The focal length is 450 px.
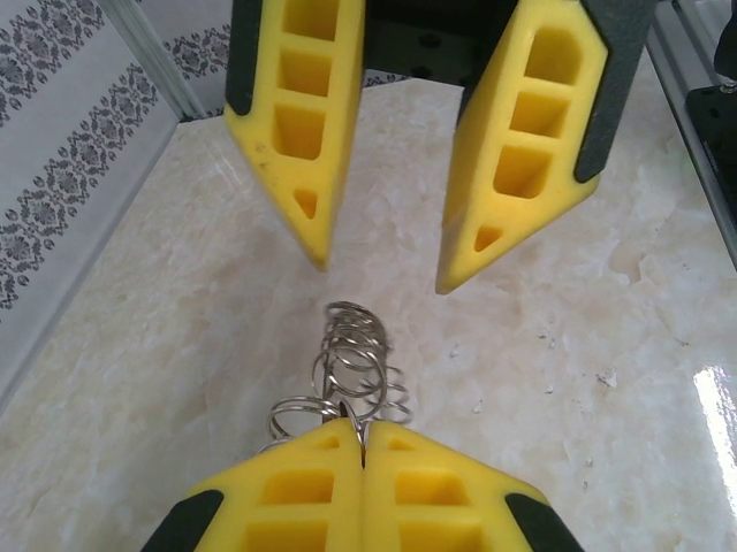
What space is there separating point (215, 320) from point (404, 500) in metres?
0.44

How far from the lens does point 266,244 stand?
0.53 m

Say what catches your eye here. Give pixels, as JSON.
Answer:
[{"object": "keyring", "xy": [351, 369]}]

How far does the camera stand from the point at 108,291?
0.56 meters

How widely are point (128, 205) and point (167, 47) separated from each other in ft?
0.95

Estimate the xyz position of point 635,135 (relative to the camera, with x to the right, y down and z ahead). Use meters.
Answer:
(0.282, -0.149, 0.461)

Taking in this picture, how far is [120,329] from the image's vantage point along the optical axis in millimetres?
517

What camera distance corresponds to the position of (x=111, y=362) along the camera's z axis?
1.605 ft

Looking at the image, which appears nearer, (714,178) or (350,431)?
(350,431)

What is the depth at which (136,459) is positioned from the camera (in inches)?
16.03

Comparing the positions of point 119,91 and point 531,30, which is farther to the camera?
point 119,91

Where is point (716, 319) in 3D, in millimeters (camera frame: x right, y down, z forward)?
(263, 29, 331)

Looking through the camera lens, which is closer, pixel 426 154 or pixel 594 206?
pixel 594 206

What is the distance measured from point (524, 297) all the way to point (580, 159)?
1.032 feet

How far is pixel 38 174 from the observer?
586 millimetres

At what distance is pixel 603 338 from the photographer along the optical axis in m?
0.35

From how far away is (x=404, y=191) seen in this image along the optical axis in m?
0.51
